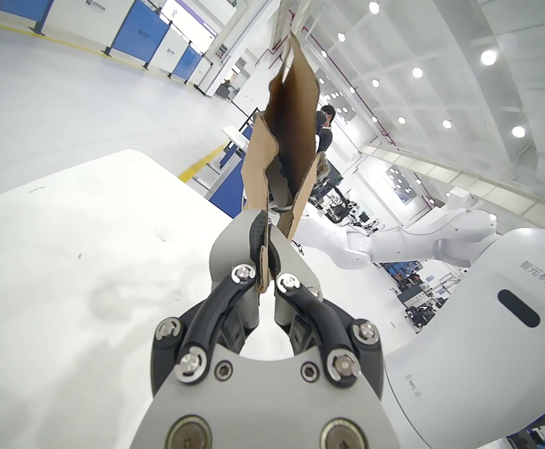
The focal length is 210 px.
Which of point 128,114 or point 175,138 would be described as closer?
point 128,114

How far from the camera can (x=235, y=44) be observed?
5.014 m

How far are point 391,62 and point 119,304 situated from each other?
6.095 meters

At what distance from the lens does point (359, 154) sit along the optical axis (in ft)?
21.522

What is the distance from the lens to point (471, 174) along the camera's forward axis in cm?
466.0

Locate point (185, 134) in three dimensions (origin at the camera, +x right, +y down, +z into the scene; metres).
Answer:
(-1.274, -1.515, 3.193)

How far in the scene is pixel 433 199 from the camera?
6.003 meters

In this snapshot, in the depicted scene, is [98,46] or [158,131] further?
[98,46]

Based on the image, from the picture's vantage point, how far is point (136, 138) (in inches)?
82.08

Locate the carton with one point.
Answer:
(294,123)

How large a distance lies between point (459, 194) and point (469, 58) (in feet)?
10.582

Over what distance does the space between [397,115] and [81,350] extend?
23.613 ft

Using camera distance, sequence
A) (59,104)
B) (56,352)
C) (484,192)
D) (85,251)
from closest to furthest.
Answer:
(56,352)
(85,251)
(59,104)
(484,192)

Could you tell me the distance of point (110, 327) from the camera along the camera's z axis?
10.54 inches

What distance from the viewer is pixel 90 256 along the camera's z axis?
1.028 feet

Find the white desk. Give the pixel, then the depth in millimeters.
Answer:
[85,238], 325 millimeters

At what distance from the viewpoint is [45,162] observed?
1.146m

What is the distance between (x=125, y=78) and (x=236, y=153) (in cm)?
334.0

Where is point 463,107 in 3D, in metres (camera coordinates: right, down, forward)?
(3.766, -2.329, 3.536)
